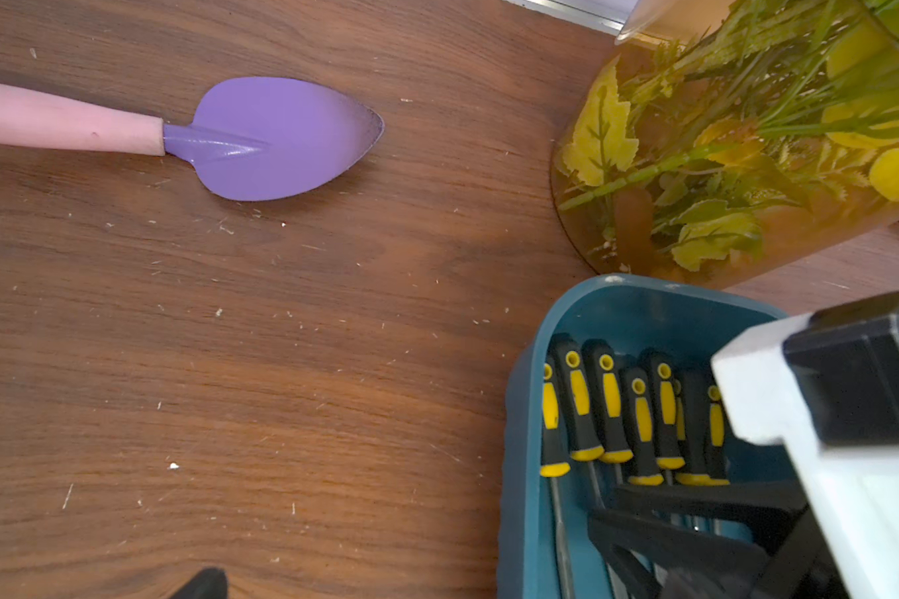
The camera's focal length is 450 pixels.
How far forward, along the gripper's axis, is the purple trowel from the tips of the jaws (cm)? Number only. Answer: 20.9
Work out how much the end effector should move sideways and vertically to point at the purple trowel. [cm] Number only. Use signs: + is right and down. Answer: (-9.4, -6.2)
